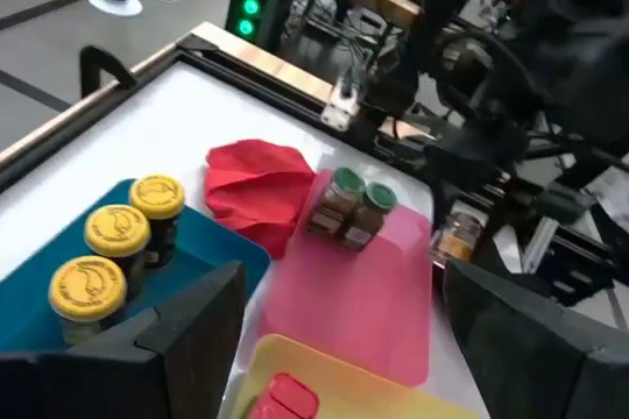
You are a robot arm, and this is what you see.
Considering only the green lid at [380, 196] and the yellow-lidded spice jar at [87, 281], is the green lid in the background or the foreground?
The background

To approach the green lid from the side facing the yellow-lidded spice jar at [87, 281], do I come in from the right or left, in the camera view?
Left

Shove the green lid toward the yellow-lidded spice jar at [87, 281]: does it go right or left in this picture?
Left

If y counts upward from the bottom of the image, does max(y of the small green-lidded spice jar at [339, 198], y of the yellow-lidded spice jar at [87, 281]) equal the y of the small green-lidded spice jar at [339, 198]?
Yes

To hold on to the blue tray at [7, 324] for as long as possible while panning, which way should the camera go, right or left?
Left

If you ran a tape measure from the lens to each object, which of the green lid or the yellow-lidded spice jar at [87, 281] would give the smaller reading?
The yellow-lidded spice jar

